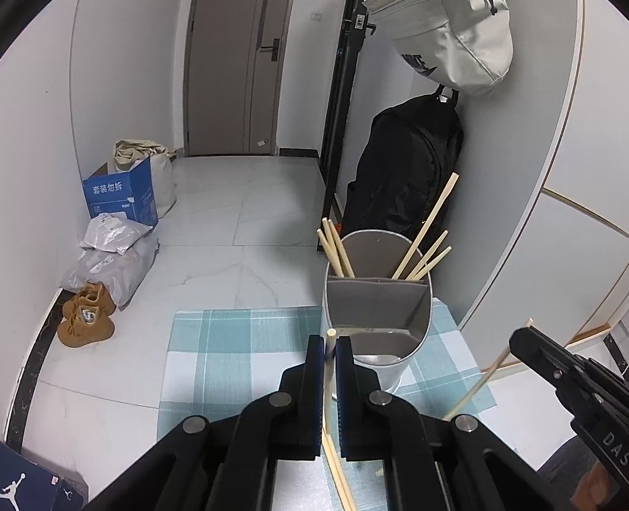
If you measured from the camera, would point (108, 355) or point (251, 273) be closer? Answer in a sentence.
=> Point (108, 355) is the nearer one.
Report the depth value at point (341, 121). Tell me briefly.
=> Roughly 905 mm from the viewpoint.
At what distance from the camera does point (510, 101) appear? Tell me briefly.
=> Looks like 315 mm.
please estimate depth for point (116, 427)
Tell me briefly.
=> 515 mm from the camera.
